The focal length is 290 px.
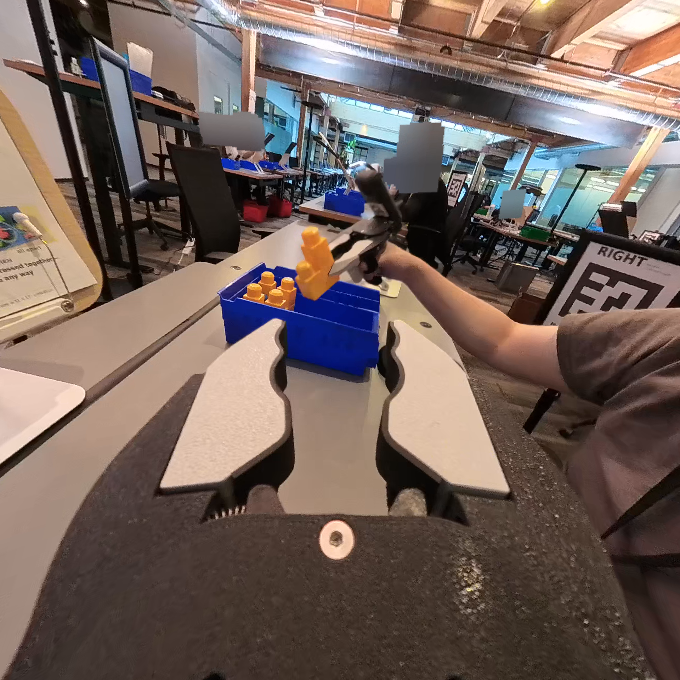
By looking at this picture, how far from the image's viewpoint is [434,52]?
442.0cm

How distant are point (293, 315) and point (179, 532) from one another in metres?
0.434

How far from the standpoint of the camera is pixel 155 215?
144.04 inches

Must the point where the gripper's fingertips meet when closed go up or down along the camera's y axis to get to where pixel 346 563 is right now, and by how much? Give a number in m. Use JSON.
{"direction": "down", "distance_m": 0.044}

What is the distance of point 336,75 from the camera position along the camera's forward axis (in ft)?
16.311

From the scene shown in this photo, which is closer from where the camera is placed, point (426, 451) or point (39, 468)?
point (426, 451)

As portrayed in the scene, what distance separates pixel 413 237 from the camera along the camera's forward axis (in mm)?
2280

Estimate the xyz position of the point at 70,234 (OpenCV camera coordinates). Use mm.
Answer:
(-304, -119, 322)

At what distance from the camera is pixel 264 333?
4.47 inches

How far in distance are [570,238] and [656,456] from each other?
5.772 meters

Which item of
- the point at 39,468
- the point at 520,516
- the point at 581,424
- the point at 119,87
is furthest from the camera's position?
the point at 581,424

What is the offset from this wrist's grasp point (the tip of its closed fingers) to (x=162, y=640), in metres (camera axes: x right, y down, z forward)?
(-0.023, 0.049, -0.106)

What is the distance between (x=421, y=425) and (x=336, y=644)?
0.047 m

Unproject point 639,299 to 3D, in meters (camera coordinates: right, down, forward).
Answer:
(0.671, -0.092, 0.640)

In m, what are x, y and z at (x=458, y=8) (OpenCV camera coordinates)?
(1.727, -4.846, 4.173)

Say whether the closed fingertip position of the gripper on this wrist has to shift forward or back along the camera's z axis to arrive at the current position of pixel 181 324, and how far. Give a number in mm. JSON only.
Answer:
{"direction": "forward", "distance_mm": 414}

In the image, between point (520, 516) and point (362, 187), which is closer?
point (520, 516)

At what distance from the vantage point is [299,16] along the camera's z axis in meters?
4.390

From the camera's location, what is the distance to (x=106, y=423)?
34.7 cm

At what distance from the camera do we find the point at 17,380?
367mm

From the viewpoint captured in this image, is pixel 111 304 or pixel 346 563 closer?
pixel 346 563

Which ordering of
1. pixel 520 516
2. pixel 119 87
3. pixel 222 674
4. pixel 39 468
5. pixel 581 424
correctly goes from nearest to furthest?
pixel 222 674, pixel 520 516, pixel 39 468, pixel 119 87, pixel 581 424

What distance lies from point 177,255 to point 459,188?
2.727 metres

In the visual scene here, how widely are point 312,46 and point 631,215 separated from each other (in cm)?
556.5

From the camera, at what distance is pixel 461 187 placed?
2655 mm

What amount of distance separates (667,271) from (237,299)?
86.6 centimetres

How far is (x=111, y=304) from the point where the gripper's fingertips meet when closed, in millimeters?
623
